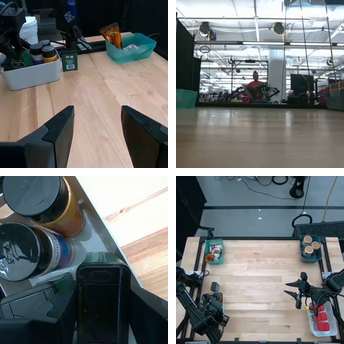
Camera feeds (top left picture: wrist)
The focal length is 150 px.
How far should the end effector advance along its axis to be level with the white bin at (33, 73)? 37.7cm
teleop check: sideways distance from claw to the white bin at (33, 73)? 17.3cm left
